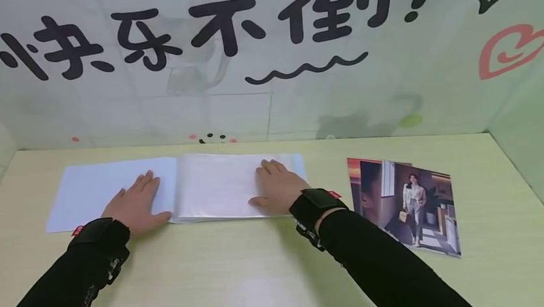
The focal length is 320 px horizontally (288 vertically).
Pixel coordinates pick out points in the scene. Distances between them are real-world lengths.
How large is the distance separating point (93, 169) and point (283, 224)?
0.371 meters

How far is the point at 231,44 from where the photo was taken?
1.597 ft

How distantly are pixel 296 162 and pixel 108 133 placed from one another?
38.1 cm

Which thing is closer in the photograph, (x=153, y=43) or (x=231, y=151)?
(x=153, y=43)

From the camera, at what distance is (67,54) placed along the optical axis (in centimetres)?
45.1

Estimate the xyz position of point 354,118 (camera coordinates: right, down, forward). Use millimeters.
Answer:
(166, -79, 672)

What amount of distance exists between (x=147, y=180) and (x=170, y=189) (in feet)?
0.151

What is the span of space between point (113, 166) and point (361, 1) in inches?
20.69

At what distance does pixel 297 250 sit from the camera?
566mm

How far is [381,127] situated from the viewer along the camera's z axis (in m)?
0.699

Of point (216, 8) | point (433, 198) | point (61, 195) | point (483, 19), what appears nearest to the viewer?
point (216, 8)

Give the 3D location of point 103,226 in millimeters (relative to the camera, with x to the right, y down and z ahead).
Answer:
(-228, 109, 428)

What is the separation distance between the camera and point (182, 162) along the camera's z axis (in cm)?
62.0

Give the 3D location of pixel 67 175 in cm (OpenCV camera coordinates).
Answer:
(-38.7, 4.8, 58.3)

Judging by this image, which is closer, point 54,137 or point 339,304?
point 339,304

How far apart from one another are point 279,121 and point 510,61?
406mm

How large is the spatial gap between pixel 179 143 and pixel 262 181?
0.220 metres

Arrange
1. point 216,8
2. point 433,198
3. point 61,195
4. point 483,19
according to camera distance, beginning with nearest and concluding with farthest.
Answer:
1. point 216,8
2. point 483,19
3. point 61,195
4. point 433,198

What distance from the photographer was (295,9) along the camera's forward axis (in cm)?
45.4

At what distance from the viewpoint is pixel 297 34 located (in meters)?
0.489

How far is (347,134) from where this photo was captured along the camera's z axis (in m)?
0.718

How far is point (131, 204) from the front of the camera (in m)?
0.512

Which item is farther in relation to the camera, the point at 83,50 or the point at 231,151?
the point at 231,151
